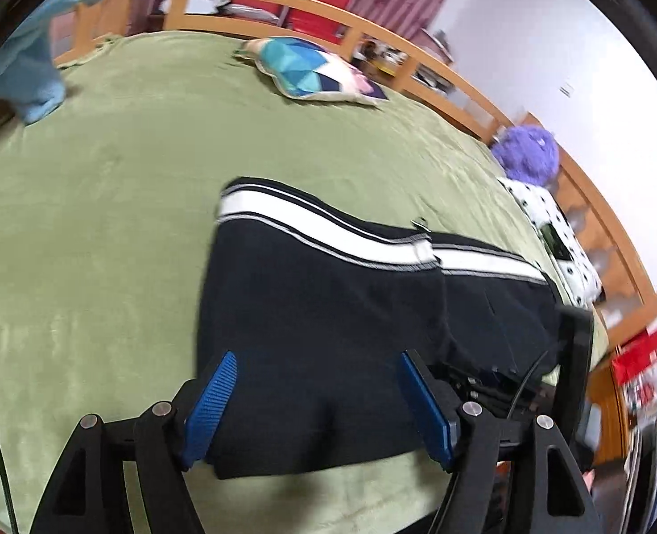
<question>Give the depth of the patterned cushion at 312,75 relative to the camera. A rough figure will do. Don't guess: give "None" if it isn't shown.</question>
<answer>Estimated at 49 cm.</answer>
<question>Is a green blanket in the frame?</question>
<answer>Yes</answer>
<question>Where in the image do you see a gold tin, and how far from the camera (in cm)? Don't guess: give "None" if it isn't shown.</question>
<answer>None</answer>
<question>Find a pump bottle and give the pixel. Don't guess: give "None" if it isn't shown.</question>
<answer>None</answer>
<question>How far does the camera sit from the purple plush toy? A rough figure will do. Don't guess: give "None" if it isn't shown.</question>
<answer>Its depth is about 103 cm.</answer>
